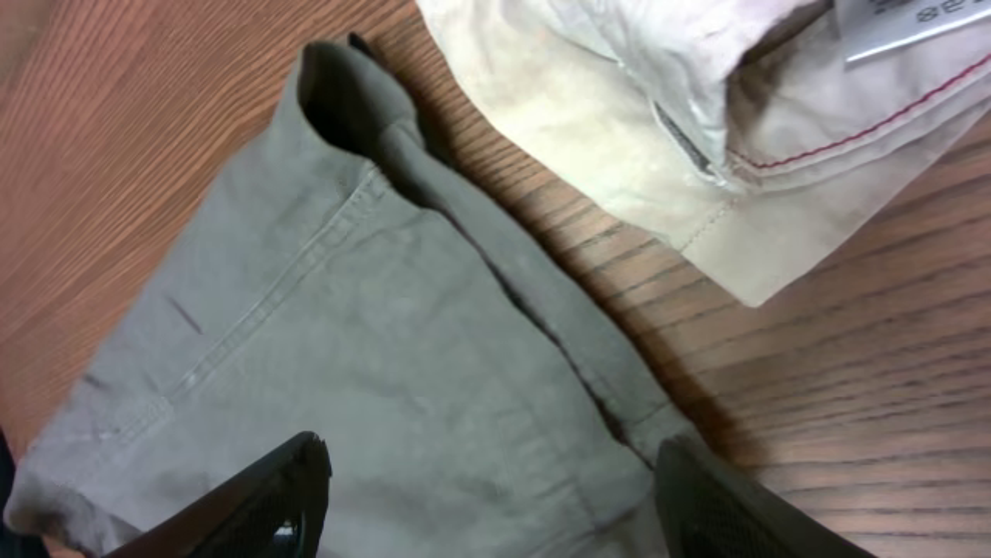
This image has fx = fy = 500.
In this image, is the grey cloth at (356, 312) less than 13 inches from the tips of the fingers? True or false?
Answer: True
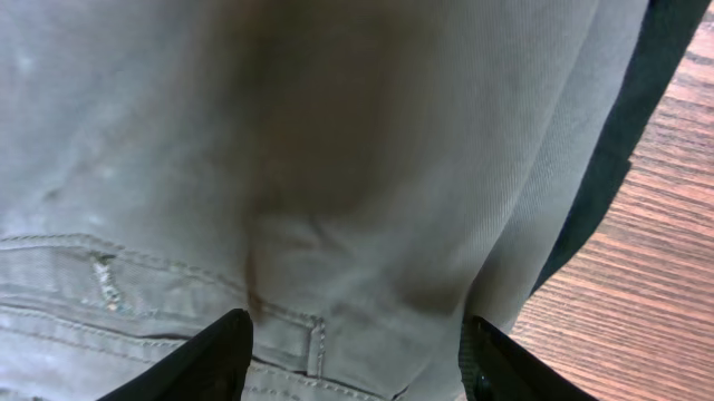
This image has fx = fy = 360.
In this image, is the grey cloth at (301, 160) less than 4 inches from the tips of the fingers? True or false?
Answer: True
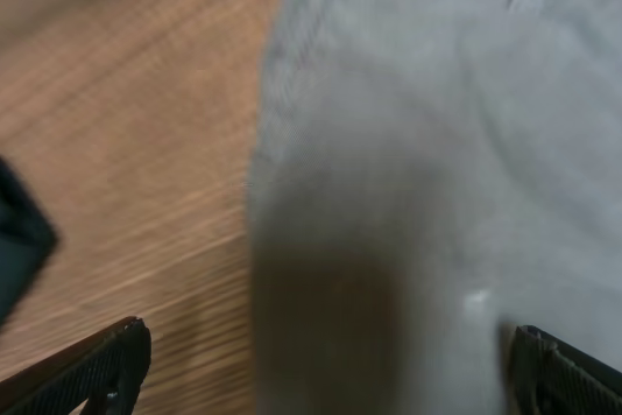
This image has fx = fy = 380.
In this image, is the grey cloth at (476, 181) less than 1 inch from the tips of the fingers? True or false?
Answer: False
